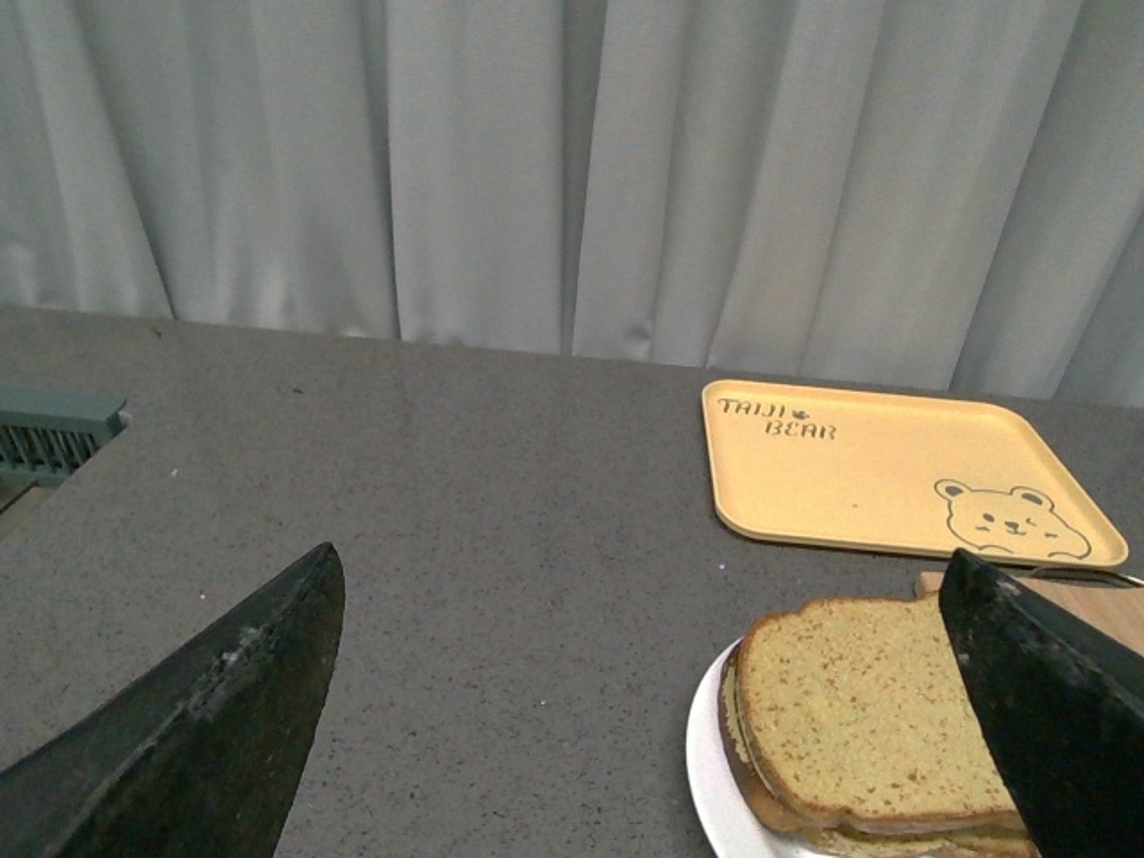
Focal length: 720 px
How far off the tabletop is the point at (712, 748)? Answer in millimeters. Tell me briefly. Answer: Its height is 29 mm.
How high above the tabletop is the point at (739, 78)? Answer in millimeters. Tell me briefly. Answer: It's 282 mm up.
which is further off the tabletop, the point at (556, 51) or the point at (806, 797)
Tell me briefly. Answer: The point at (556, 51) is higher.
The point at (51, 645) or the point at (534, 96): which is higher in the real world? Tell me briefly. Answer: It's the point at (534, 96).
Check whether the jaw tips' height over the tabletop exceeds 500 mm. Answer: No
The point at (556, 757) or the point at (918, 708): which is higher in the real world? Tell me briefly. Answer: It's the point at (918, 708).
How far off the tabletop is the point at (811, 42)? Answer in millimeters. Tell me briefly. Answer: Its height is 313 mm.
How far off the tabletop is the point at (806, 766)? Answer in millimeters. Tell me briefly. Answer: It's 60 mm up.
